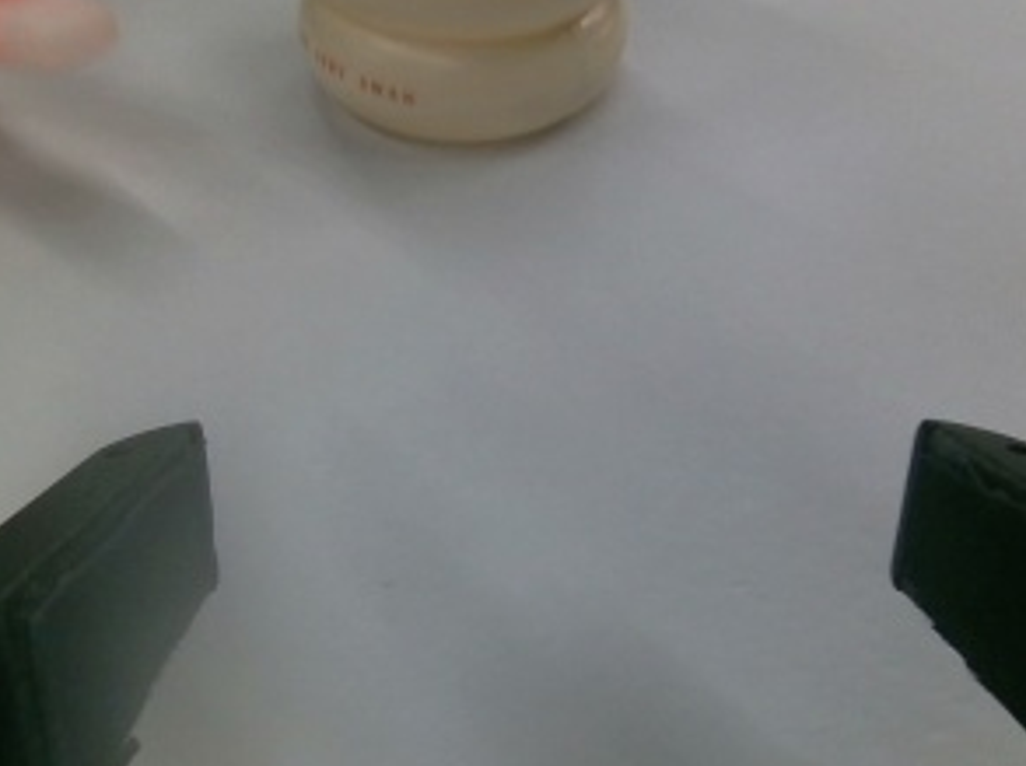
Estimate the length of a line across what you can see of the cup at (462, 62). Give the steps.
Physical size ≈ 9.0 cm
Edge pixels: (313, 62), (618, 62)
Size in pixels = 618 − 313 = 305 px
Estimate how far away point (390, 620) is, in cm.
14.1
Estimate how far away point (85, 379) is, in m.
0.175
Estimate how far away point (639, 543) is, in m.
0.150
